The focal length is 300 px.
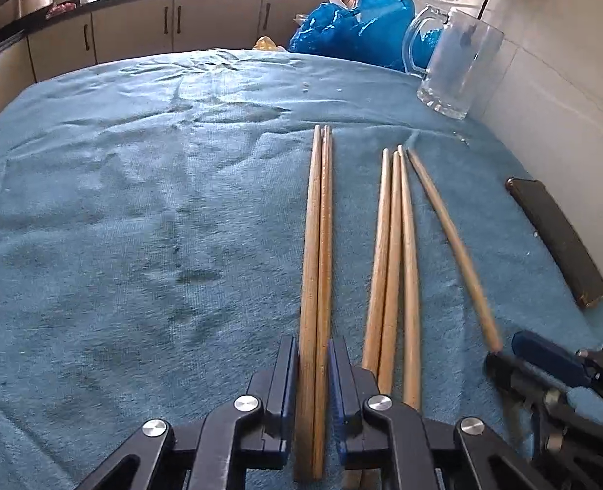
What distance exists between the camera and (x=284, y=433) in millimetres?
67

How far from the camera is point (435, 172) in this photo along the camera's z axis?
244mm

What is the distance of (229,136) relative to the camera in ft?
0.715

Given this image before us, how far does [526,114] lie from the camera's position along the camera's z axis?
386mm

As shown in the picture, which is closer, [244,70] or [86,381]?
[86,381]

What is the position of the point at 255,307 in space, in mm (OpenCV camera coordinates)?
(-22, 29, 138)

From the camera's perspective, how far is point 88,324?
11.4cm

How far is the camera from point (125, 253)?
0.142 metres

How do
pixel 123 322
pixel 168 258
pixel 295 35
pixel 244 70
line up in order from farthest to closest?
pixel 295 35 → pixel 244 70 → pixel 168 258 → pixel 123 322

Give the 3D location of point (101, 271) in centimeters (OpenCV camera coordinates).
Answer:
(-10.6, 1.2, 13.3)

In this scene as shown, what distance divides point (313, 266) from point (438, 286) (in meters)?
0.078

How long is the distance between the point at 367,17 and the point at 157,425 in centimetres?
71.0

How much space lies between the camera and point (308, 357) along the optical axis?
0.405 feet

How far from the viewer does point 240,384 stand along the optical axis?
115mm

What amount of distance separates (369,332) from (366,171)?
130mm

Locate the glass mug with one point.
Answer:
[455,71]

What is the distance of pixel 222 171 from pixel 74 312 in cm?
12.7

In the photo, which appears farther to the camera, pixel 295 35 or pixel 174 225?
pixel 295 35

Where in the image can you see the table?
(121, 214)
